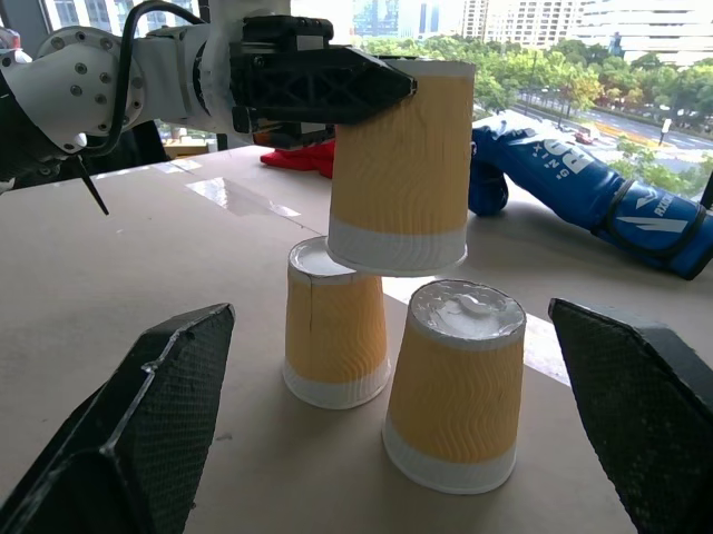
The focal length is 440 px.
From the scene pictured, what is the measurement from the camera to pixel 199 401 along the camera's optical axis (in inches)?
3.13

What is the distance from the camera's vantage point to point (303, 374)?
26.2 cm

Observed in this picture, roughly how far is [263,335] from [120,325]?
0.384 ft

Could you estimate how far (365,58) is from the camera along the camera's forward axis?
17.1 cm

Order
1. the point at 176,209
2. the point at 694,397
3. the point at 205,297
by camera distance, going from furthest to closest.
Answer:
the point at 176,209 → the point at 205,297 → the point at 694,397

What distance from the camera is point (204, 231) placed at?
19.34 inches

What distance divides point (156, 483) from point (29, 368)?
0.31m

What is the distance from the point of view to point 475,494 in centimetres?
20.5

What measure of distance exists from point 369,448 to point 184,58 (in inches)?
9.33

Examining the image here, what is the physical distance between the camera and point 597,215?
42.5cm

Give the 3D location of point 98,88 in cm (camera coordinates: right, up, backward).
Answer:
(-14.1, 10.1, -24.6)

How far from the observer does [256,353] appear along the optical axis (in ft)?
0.99

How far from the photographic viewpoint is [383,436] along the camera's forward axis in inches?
9.18

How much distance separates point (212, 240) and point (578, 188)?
375 mm

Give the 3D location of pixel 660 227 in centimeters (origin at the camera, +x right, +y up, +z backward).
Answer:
(27.8, 3.6, -39.3)

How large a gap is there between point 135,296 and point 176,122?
0.17 meters

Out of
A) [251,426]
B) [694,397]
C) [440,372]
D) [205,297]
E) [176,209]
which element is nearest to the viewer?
[694,397]

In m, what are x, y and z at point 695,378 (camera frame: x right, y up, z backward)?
(0.049, -0.016, -0.062)

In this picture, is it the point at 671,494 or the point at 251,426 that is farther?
the point at 251,426

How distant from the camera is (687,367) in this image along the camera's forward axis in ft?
0.21

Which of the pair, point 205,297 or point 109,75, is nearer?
point 109,75

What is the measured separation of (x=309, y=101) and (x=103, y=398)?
158mm

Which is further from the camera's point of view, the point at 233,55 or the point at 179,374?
the point at 233,55
